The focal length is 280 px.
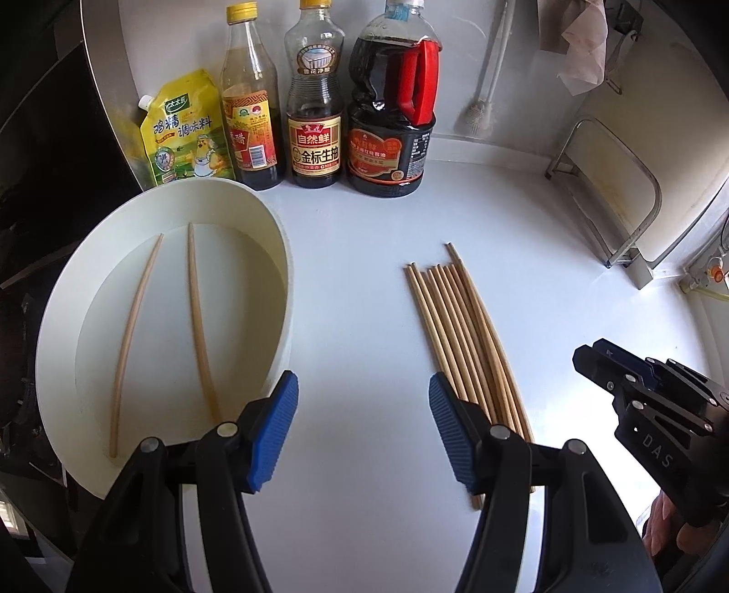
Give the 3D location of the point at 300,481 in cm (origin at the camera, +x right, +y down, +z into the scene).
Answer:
(-4.8, 13.3, 17.8)

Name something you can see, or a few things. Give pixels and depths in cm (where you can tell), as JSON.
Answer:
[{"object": "yellow seasoning pouch", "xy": [187, 132], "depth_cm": 26.2}, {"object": "white bowl", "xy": [55, 319]}]

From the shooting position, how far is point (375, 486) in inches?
7.09

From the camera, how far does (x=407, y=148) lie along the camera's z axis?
0.266 metres

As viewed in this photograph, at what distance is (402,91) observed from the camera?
0.719ft

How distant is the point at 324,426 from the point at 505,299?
218 mm

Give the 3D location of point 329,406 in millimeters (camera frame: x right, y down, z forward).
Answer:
(-27, 80, 209)

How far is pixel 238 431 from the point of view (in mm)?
74

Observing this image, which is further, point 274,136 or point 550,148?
point 550,148

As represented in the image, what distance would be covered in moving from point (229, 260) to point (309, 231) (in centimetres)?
9.5

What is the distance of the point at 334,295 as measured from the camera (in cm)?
25.8

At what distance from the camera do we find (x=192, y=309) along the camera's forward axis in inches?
8.48

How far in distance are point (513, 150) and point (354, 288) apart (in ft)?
1.226

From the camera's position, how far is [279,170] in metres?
0.316

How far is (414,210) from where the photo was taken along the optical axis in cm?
32.3

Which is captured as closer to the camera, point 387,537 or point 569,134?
point 387,537

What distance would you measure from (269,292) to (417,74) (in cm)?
24.9

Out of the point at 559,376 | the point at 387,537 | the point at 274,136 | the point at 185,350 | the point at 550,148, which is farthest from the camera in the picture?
the point at 550,148
